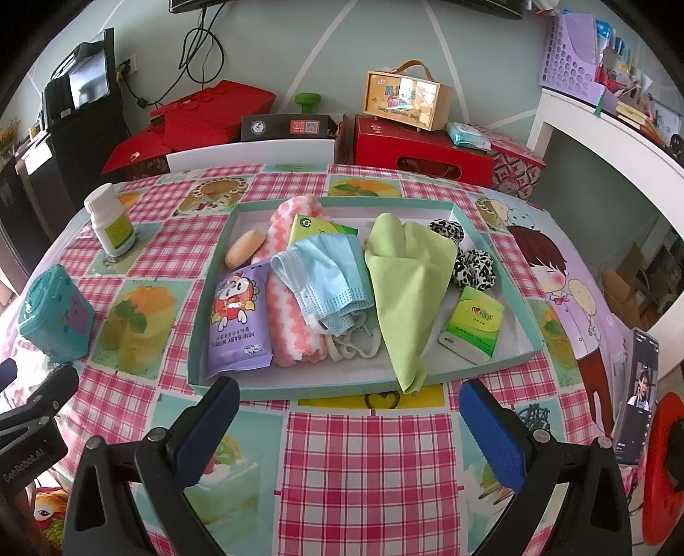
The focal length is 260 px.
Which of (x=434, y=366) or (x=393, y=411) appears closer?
(x=393, y=411)

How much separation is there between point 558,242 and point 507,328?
26.9 centimetres

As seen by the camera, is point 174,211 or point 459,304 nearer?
point 459,304

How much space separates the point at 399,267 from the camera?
182 millimetres

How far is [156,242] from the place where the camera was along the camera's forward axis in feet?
0.968

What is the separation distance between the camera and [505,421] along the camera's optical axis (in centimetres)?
7.0

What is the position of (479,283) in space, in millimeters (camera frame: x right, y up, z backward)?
(133, 18, -240)

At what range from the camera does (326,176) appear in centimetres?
40.0

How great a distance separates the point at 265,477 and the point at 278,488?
12mm

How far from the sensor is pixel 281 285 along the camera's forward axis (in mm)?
210

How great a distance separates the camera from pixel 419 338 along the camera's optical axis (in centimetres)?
16.4

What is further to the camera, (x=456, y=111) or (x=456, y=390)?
(x=456, y=111)

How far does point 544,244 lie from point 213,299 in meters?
0.465

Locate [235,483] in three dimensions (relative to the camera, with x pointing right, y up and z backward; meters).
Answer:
(-0.077, -0.125, -0.138)

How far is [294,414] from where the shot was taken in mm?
177

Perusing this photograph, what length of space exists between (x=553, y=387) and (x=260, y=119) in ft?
2.074

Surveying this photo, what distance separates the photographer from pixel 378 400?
187 mm

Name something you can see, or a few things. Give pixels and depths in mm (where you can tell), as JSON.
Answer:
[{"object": "blue face mask", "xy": [327, 273], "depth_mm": 201}, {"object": "pink-and-white towel", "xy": [290, 325], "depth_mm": 190}, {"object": "teal tray", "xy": [498, 368], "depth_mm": 189}, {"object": "tan sponge", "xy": [244, 248], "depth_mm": 234}, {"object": "phone", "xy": [637, 389]}, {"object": "green cloth", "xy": [406, 291], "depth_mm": 179}]
